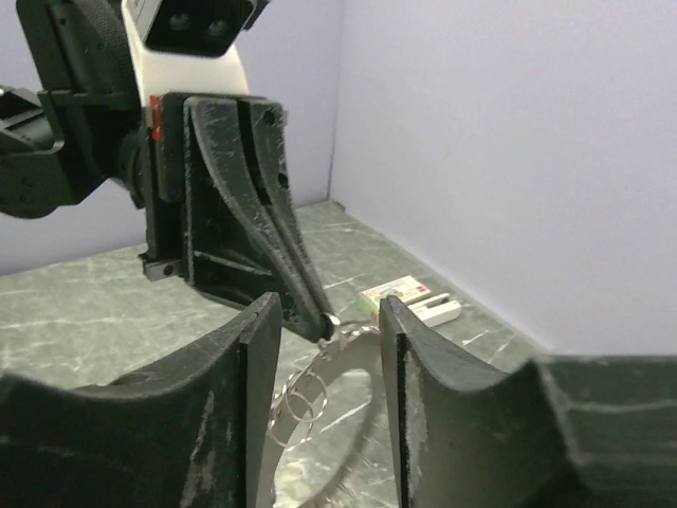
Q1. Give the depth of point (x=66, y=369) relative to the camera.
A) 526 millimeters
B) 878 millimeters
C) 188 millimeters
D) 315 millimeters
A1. A)

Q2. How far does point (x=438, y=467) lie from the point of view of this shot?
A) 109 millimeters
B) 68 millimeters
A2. B)

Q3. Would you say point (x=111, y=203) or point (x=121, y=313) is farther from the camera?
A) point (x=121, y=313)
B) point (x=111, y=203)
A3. B)

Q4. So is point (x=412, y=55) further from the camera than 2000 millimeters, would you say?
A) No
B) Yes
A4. A)

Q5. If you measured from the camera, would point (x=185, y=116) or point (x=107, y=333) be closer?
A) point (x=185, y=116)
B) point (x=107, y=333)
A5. A)

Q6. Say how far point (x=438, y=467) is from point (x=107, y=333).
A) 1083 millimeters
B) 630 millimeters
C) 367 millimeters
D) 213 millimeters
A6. B)

